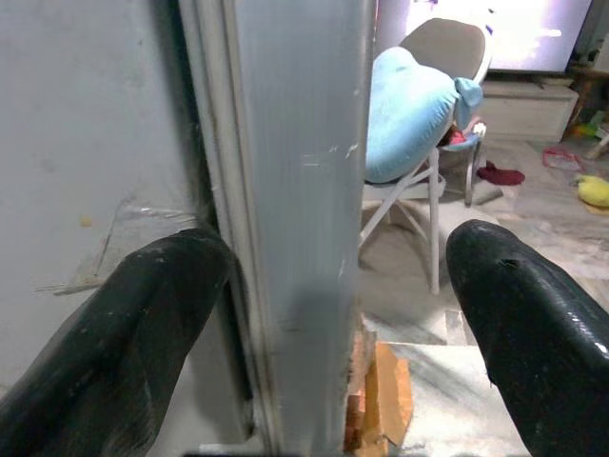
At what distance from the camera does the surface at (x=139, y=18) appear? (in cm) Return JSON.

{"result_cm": 7}

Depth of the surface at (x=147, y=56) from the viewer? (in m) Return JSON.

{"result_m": 0.08}

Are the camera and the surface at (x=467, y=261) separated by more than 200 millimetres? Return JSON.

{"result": false}

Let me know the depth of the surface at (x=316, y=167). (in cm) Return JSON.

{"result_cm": 9}

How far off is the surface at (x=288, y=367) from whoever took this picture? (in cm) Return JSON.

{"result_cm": 14}

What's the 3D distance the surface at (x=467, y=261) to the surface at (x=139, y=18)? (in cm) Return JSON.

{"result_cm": 8}

